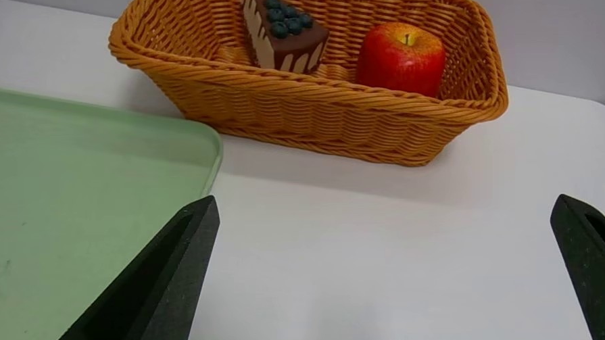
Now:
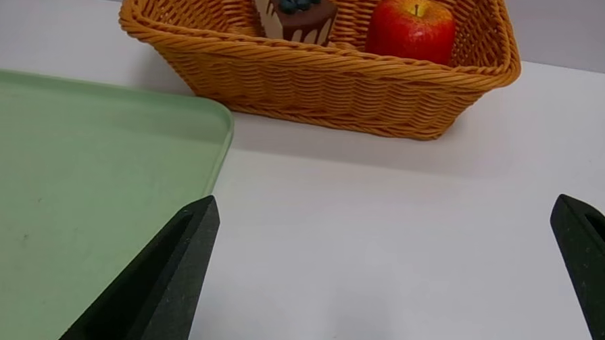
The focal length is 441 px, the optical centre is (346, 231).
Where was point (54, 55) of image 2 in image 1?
[42, 72]
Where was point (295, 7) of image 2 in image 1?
[286, 31]
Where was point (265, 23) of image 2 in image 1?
[256, 45]
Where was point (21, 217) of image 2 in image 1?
[4, 242]
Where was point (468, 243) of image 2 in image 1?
[453, 273]
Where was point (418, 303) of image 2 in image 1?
[402, 335]
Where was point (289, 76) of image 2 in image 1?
[279, 104]
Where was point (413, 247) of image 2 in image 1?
[399, 277]
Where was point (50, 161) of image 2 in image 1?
[35, 183]
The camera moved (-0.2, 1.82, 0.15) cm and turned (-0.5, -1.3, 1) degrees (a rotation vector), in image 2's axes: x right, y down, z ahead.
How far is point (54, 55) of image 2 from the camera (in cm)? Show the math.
In image 1: (42, 72)
Lens distortion: small
With the camera's turn undone = (42, 72) rotated by (0.5, 1.3, -1) degrees = (53, 75)
Parallax in y = 75 - 55 = 20 px
Pixels from centre = 75 - 231 = -156 px
Depth = (focal length * move down - pixels from centre * move ahead) / parallax = (441 * 1.82 - (-156) * 0.15) / 20 = (802.62 - (-23.4)) / 20 = 826.02 / 20 = 41.3 cm
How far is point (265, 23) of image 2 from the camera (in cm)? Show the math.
In image 1: (256, 45)
Lens distortion: small
With the camera's turn undone = (256, 45) rotated by (0.5, 1.3, -1) degrees = (263, 43)
Parallax in y = 43 - 23 = 20 px
Pixels from centre = 43 - 231 = -188 px
Depth = (focal length * move down - pixels from centre * move ahead) / parallax = (441 * 1.82 - (-188) * 0.15) / 20 = (802.62 - (-28.2)) / 20 = 830.82 / 20 = 41.5 cm
